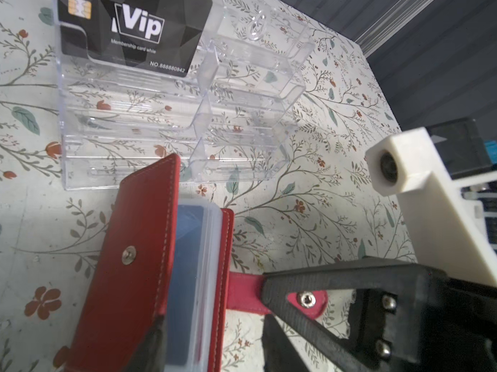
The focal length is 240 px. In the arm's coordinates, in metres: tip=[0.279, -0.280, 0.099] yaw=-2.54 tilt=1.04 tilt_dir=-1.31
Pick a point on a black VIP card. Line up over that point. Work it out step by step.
Black VIP card: pixel (135, 24)
Spot straight below the gripper: (190, 327)
Gap right in the picture ~ -0.050 m
Gap up in the picture ~ 0.155 m
Picture right, in the arm's axes = (cos(yaw), sin(yaw)) = (cos(-2.54), sin(-2.54)) = (-0.824, -0.566)
Picture up, in the arm's axes = (-sin(yaw), cos(yaw)) = (0.566, -0.824)
Move = gap right * picture right + gap up * picture up = -0.050 * (-0.824, -0.566) + 0.155 * (0.566, -0.824) = (0.129, -0.099) m
Goal = tip + move = (0.279, -0.280) + (0.129, -0.099) = (0.408, -0.379) m
Length of the move = sqrt(0.129**2 + (-0.099)**2) = 0.163 m
Already lined up (within 0.02 m)? 0.163 >= 0.02, so no
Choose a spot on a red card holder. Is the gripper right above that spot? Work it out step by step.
Red card holder: pixel (129, 255)
Spot straight below the gripper: (190, 327)
Gap right in the picture ~ -0.027 m
Gap up in the picture ~ 0.031 m
Picture right, in the arm's axes = (cos(yaw), sin(yaw)) = (cos(-2.54), sin(-2.54)) = (-0.824, -0.566)
Picture up, in the arm's axes = (-sin(yaw), cos(yaw)) = (0.566, -0.824)
Move = gap right * picture right + gap up * picture up = -0.027 * (-0.824, -0.566) + 0.031 * (0.566, -0.824) = (0.040, -0.010) m
Goal = tip + move = (0.279, -0.280) + (0.040, -0.010) = (0.319, -0.290) m
Length of the move = sqrt(0.040**2 + (-0.010)**2) = 0.041 m
Lined up (within 0.02 m)? 0.041 >= 0.02, so no
